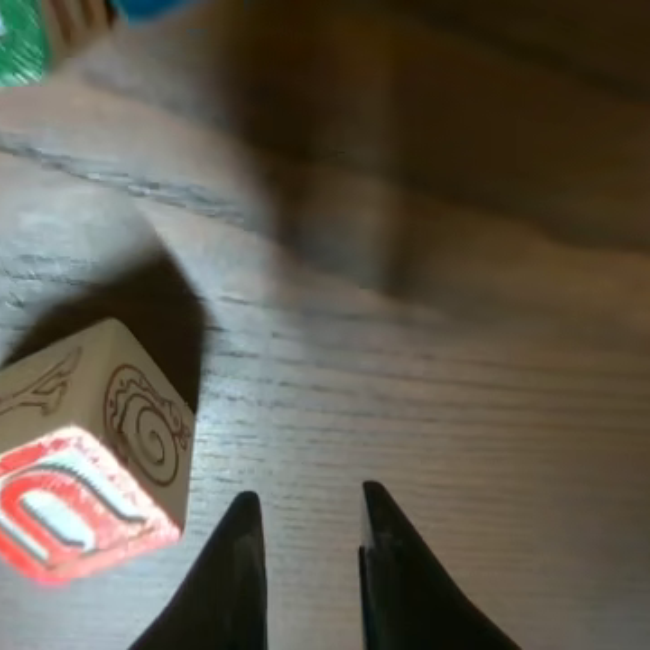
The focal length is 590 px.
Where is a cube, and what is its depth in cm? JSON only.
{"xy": [62, 484], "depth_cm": 9.3}
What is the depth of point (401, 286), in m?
0.11
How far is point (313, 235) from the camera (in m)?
0.10
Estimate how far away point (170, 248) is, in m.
0.10
